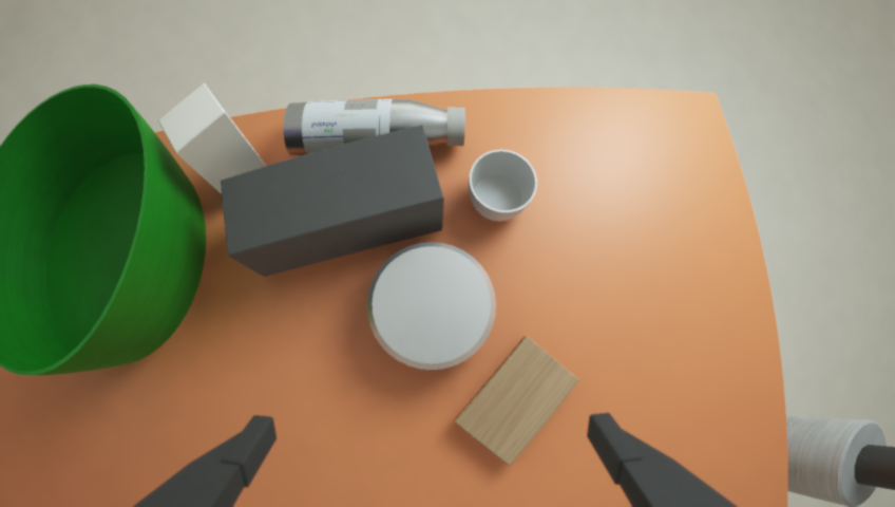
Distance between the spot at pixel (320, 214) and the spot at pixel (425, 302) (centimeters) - 8.7 cm
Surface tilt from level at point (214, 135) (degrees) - 90°
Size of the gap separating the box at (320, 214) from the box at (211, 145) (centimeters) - 1.9 cm
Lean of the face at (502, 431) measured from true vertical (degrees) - 90°
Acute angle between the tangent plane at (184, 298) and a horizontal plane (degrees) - 82°
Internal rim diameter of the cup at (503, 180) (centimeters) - 4.6 cm
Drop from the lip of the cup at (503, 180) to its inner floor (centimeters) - 3.2 cm
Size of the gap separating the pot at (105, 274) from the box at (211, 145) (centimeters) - 1.0 cm
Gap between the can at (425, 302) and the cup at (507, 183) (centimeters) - 3.4 cm
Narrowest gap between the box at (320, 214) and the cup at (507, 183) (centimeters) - 2.4 cm
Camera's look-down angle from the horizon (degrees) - 76°
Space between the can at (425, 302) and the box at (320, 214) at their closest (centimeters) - 1.4 cm
